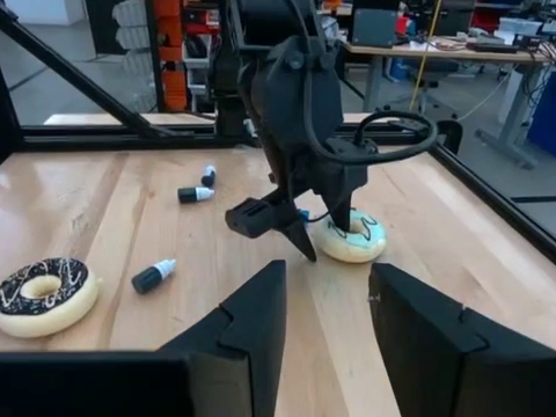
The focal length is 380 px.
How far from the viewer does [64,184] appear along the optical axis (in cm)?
54.1

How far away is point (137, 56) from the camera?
248.5 centimetres

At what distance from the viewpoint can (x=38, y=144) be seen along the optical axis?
0.621m

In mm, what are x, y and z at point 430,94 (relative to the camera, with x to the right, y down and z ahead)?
(1653, -1237, 3995)

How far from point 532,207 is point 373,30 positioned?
4.580 ft

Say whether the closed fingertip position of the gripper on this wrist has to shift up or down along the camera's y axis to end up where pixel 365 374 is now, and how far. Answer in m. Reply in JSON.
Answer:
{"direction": "down", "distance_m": 0.118}

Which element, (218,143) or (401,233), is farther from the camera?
(218,143)

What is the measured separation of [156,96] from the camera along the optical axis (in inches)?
99.70

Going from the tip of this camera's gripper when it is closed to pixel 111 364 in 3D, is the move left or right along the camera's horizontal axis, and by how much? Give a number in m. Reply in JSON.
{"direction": "left", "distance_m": 0.030}

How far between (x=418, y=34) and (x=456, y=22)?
61.4 cm

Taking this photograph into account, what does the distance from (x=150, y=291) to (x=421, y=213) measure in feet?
1.189

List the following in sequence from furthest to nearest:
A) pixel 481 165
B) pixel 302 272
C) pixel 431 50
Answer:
1. pixel 481 165
2. pixel 431 50
3. pixel 302 272

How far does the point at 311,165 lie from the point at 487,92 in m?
4.725

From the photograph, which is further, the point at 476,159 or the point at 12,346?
the point at 476,159

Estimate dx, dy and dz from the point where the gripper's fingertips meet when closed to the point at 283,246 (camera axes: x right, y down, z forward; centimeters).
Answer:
(-0.8, 2.5, 33.4)

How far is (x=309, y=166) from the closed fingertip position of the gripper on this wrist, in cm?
25.2

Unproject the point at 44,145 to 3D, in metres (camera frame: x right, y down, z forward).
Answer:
(-0.382, -0.103, 0.623)

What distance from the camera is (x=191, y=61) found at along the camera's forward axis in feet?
6.901

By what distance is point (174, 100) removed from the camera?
2535 mm

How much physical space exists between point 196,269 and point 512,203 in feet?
1.441

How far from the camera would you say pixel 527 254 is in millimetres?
444

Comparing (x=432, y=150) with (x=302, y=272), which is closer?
(x=302, y=272)

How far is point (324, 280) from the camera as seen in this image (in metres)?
0.396

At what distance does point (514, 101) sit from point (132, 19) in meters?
2.722

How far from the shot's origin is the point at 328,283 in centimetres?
39.3

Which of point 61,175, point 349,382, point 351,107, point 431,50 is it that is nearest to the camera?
point 349,382

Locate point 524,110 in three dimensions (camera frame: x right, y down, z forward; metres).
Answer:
(1.841, -0.732, 2.718)
